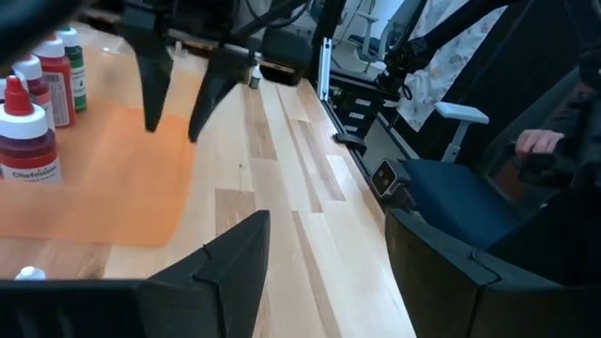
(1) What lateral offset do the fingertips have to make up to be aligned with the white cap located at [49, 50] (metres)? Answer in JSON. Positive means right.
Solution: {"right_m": -0.260}
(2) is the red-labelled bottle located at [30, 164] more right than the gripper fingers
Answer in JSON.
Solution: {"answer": false}
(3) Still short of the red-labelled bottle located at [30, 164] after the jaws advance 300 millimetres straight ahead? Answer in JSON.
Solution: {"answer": false}
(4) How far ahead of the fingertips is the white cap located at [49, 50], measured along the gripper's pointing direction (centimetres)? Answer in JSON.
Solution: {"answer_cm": 22.1}
